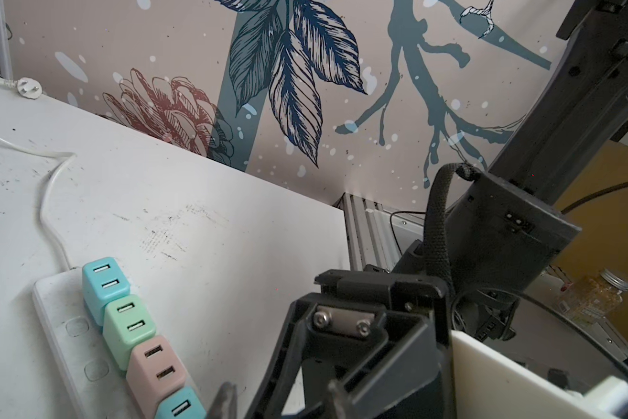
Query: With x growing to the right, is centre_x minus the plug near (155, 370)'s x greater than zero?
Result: yes
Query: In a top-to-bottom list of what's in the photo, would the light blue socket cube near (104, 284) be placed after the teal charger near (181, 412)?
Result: no
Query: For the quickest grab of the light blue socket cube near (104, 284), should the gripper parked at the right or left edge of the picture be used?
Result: left
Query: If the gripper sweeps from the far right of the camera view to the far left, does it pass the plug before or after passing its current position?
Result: after
